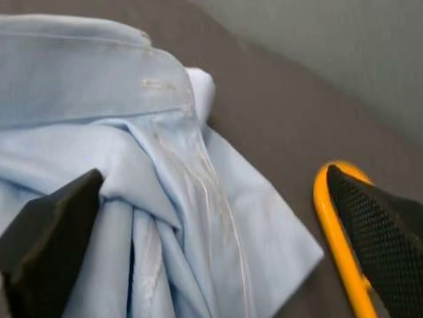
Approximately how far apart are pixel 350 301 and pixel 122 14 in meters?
0.300

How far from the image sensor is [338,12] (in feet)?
1.003

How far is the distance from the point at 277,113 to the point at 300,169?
58mm

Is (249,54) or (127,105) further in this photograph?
(249,54)

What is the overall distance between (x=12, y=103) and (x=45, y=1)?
202 millimetres

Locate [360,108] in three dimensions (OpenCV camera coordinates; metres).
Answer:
(0.165, -0.041, 0.335)

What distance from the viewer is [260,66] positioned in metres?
0.342

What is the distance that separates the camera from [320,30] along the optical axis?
1.053 feet

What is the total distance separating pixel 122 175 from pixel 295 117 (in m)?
0.225

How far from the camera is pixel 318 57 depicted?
33.3 cm

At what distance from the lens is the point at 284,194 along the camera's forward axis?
243 millimetres

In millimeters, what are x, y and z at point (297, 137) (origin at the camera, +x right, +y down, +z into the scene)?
(83, -16, 290)

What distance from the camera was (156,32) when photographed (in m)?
0.321

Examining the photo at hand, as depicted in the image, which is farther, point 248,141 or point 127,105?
point 248,141

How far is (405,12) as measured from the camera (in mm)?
282

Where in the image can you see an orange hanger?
(344,255)

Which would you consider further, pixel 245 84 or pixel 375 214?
pixel 245 84

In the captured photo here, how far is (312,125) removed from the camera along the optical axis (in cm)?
30.5
